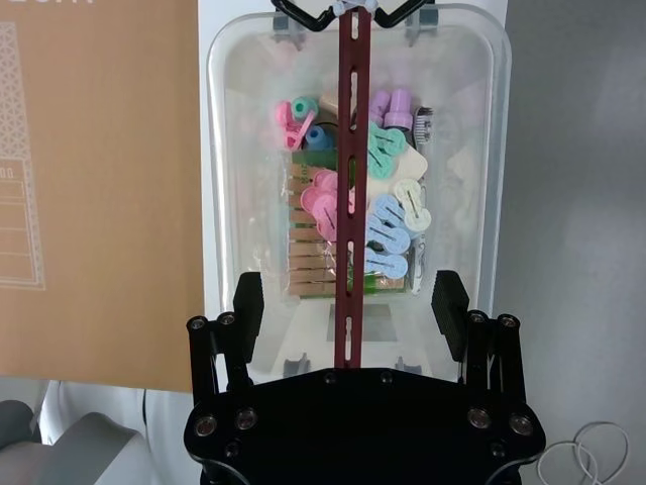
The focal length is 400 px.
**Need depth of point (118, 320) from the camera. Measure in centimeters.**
Approximately 52.5 centimeters.

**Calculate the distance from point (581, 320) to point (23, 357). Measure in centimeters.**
Approximately 112.3 centimeters.

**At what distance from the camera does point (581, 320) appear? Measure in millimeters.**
It's about 951 millimeters away.

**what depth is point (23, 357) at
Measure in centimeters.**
About 54.8 centimeters.

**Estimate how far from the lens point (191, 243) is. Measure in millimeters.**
That's 490 millimeters.

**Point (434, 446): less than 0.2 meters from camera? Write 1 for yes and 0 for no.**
1

